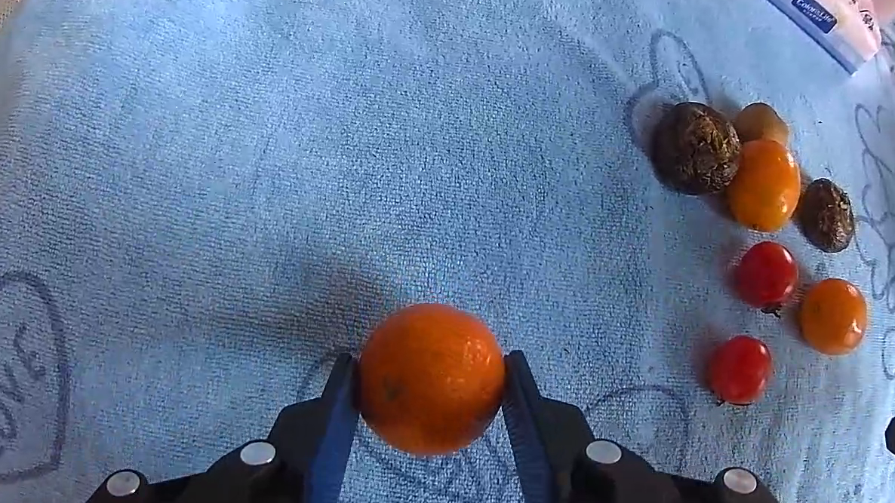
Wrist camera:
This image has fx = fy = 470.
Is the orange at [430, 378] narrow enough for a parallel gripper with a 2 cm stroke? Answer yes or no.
no
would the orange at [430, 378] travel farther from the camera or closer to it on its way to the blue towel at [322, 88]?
farther
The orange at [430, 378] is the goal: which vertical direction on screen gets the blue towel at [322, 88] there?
down
